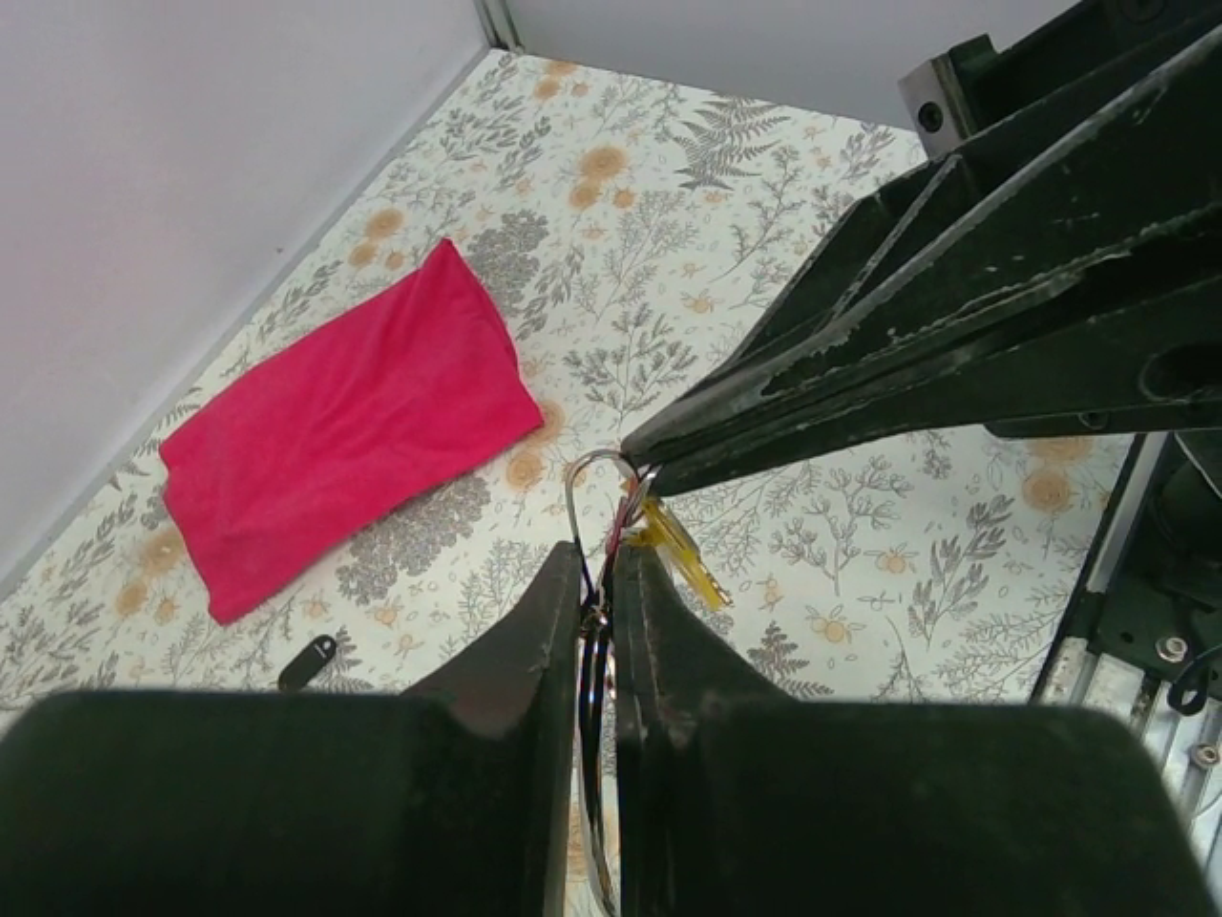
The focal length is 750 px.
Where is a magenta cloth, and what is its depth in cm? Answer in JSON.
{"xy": [401, 396], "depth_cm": 58.8}
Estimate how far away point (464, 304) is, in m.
0.62
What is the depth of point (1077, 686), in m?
0.41
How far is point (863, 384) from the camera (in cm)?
11.0
